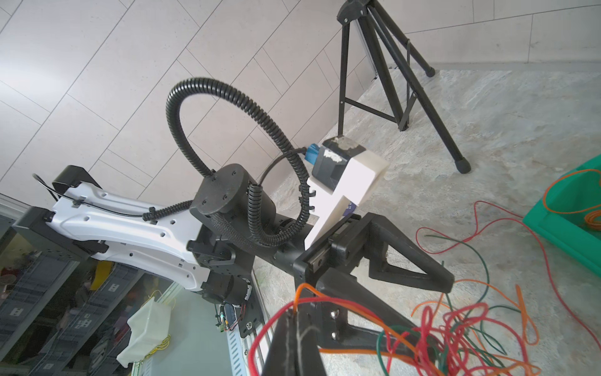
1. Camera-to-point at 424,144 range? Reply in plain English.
The point at 424,144 is at a depth of 18.5 inches.
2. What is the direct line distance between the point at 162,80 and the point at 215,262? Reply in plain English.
The distance from the point at 162,80 to the point at 215,262 is 21.3 inches.
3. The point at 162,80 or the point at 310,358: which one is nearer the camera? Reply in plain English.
In this photo, of the point at 162,80 and the point at 310,358, the one closer to the camera is the point at 310,358.
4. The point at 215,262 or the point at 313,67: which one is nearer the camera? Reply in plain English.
Measured from the camera, the closer of the point at 215,262 and the point at 313,67 is the point at 215,262.
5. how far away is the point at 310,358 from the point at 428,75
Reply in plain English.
Taking depth into account, the point at 428,75 and the point at 310,358 are 27.5 inches apart.
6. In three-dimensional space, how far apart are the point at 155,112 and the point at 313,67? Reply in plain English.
From the point at 155,112 to the point at 313,67 it is 20.0 inches.
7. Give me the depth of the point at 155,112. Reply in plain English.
Looking through the camera, the point at 155,112 is about 23.6 inches away.
